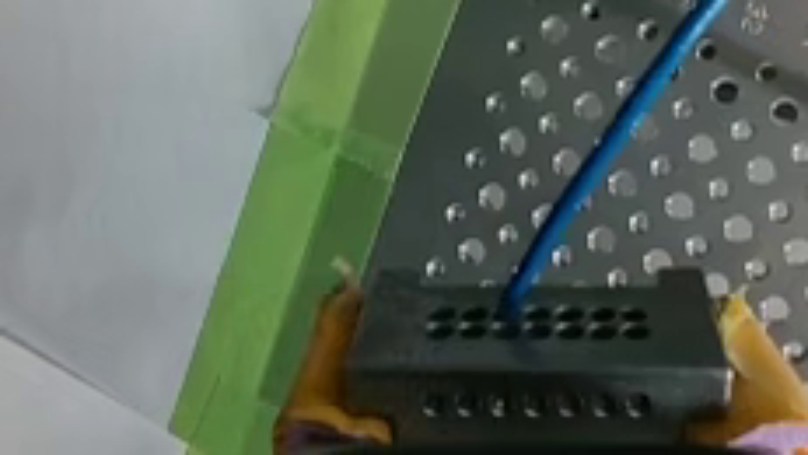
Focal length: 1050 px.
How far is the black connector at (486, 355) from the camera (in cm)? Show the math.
True size: about 4.1 cm
Edge pixels: (351, 355), (725, 355)
Size in pixels = 725 - 351 = 374 px
Depth = focal length * true size / size in pixels = 1050 * 4.1 / 374 = 11.5 cm
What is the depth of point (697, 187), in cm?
34.1
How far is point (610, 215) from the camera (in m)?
0.35
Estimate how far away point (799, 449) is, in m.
0.12
